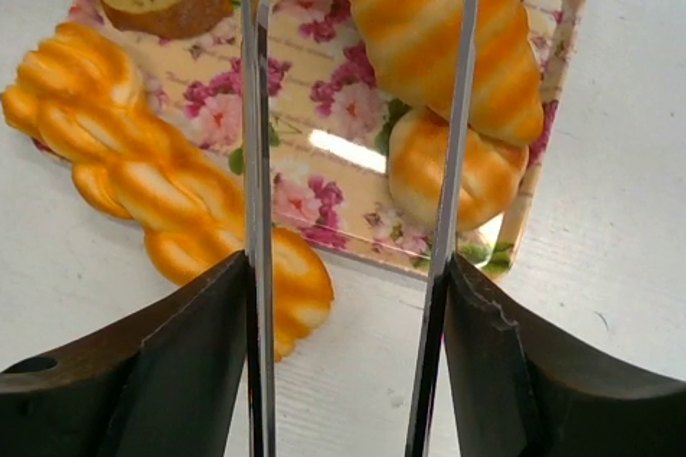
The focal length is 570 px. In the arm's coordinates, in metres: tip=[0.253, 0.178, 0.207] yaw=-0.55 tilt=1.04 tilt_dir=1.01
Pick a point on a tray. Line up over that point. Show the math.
Tray: pixel (333, 120)
Where the gripper would land: (357, 279)
Error right in the picture ≈ -0.016 m
Error up in the picture ≈ 0.096 m
Picture right, in the arm's axes = (cos(yaw), sin(yaw)) = (cos(-0.55), sin(-0.55)) = (0.853, -0.523)
Picture up, in the arm's axes = (-sin(yaw), cos(yaw)) = (0.523, 0.853)
Move = error right × picture right + error up × picture up = -0.016 × (0.853, -0.523) + 0.096 × (0.523, 0.853) = (0.037, 0.090) m
New position = tip + move = (0.253, 0.178) + (0.037, 0.090) = (0.290, 0.268) m
Length of the move = √(0.037² + 0.090²) = 0.097 m
Already lined up (within 0.02 m)? 0.097 ≥ 0.02, so no
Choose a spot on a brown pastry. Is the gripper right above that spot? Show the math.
Brown pastry: pixel (493, 163)
Where the gripper would land: (357, 279)
Error right in the picture ≈ 0.071 m
Error up in the picture ≈ 0.060 m
Picture right, in the arm's axes = (cos(yaw), sin(yaw)) = (cos(-0.55), sin(-0.55)) = (0.853, -0.523)
Picture up, in the arm's axes = (-sin(yaw), cos(yaw)) = (0.523, 0.853)
Move = error right × picture right + error up × picture up = 0.071 × (0.853, -0.523) + 0.060 × (0.523, 0.853) = (0.092, 0.014) m
New position = tip + move = (0.253, 0.178) + (0.092, 0.014) = (0.345, 0.192) m
Length of the move = √(0.092² + 0.014²) = 0.093 m
Lined up (within 0.02 m)? 0.093 ≥ 0.02, so no
